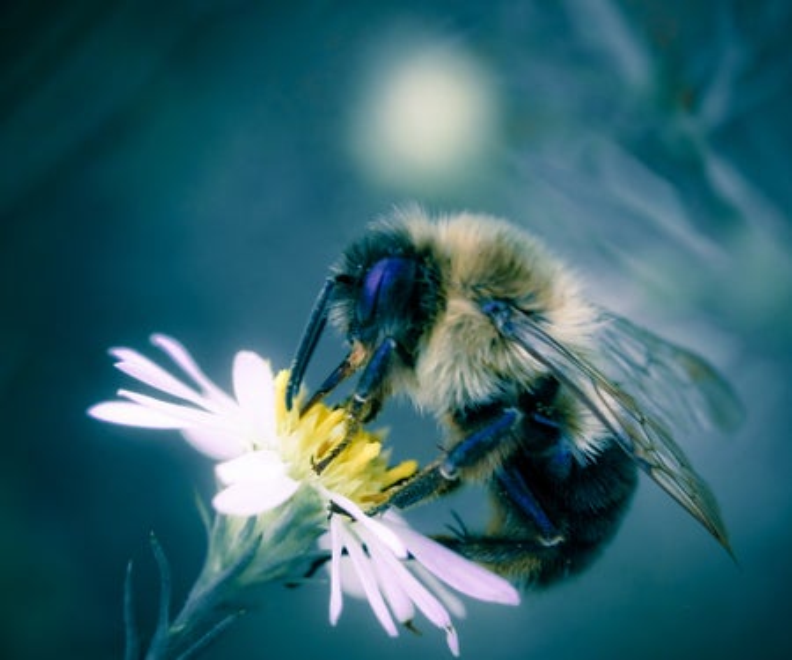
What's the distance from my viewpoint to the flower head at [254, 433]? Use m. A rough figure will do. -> 0.05 m from the camera.
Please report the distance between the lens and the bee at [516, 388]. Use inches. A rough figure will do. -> I'd say 2 in.
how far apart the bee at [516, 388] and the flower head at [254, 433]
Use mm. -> Around 8 mm.
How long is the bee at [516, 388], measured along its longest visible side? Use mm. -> I'd put the bee at [516, 388] at 15 mm.
